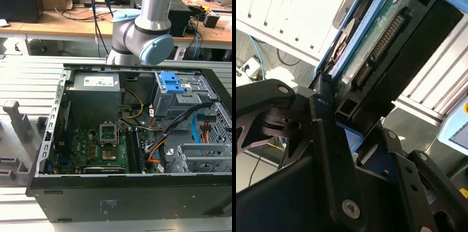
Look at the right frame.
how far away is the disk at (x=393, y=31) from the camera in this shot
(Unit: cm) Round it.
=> 10 centimetres or so.
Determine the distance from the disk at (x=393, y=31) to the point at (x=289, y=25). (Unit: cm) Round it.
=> They're about 48 centimetres apart.
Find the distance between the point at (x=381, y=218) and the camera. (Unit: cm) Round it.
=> Somewhere near 8 centimetres.
